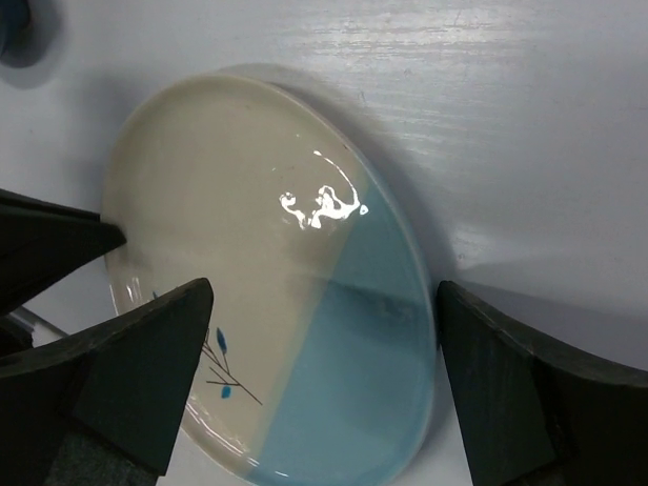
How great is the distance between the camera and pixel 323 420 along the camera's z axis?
0.631 feet

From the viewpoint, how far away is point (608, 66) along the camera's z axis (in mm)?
102

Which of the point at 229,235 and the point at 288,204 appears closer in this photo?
the point at 288,204

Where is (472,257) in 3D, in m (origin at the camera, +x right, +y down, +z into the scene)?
(0.049, 0.005, 0.135)

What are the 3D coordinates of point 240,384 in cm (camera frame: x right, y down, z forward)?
(-4.4, 7.5, 22.2)

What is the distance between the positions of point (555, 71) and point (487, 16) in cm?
2.5

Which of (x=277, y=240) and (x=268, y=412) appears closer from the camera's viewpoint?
(x=277, y=240)

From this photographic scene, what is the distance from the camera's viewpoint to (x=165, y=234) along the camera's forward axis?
22.5cm

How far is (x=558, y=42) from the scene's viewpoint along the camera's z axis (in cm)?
10.7

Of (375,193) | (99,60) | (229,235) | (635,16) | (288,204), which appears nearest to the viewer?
(635,16)

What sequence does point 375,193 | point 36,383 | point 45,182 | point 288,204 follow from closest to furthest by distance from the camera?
point 36,383
point 375,193
point 288,204
point 45,182

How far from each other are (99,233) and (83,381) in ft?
0.604

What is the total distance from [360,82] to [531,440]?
118 millimetres

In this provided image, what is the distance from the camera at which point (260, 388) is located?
0.214m

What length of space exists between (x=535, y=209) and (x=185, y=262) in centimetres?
17.0

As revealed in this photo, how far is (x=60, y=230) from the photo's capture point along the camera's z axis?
0.739ft

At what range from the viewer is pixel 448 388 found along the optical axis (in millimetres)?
153

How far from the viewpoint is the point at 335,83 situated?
5.83 inches

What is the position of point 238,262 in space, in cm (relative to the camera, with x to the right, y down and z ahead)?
(-4.1, 0.9, 19.9)

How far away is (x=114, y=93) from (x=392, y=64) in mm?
165

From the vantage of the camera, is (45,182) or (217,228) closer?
(217,228)

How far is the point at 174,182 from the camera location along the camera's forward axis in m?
0.211

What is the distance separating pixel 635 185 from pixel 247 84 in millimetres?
135
